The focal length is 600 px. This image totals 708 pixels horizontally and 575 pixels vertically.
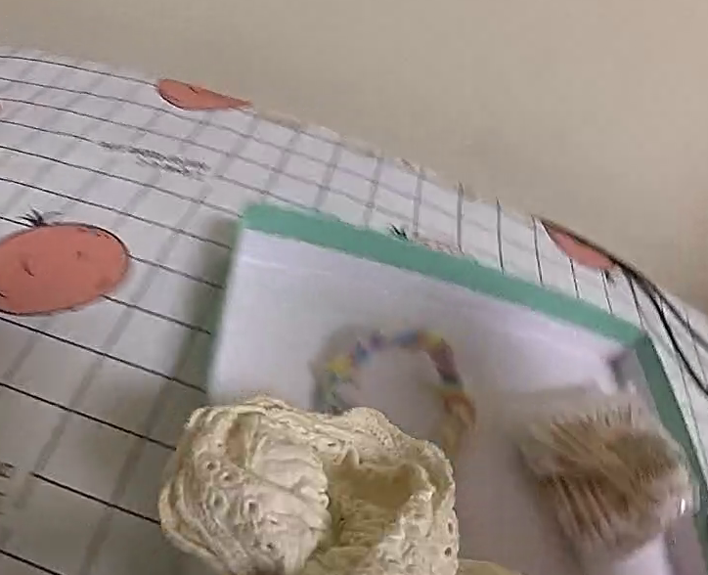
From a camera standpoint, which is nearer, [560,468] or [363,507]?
[363,507]

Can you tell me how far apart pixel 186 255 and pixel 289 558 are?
0.643 ft

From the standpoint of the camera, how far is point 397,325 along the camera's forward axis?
279mm

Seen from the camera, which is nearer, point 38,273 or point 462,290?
point 38,273

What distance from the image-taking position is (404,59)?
0.439 meters

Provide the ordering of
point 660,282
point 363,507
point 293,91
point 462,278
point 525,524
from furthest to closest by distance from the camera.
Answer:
point 660,282, point 293,91, point 462,278, point 525,524, point 363,507

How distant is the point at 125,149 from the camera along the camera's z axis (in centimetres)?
32.7

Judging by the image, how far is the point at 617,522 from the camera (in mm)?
198

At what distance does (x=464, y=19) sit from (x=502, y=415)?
305mm

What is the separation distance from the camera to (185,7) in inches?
16.92

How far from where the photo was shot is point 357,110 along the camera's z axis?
0.466 meters

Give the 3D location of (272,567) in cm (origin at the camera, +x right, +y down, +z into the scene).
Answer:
(-1.5, 5.1, 10.2)

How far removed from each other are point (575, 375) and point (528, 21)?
27.0 centimetres

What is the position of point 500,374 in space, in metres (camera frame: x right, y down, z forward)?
(0.070, 0.040, 0.281)

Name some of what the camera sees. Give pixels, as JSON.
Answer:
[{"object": "cream lace fabric scrunchie", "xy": [323, 506]}, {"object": "fuzzy beige hair tie", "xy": [611, 471]}]

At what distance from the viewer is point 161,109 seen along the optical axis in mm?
374

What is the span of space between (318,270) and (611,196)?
0.307 metres

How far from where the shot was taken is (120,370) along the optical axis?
21.4 centimetres
